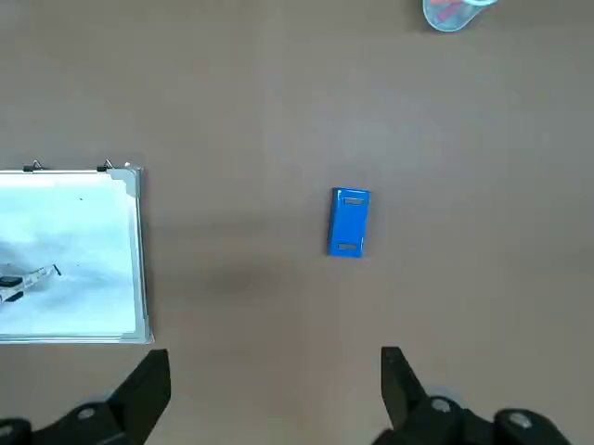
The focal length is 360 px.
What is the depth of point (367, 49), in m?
0.559
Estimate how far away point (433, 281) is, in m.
0.609
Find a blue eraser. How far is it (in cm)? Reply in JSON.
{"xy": [349, 201], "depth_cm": 55.6}
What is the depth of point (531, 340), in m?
0.623
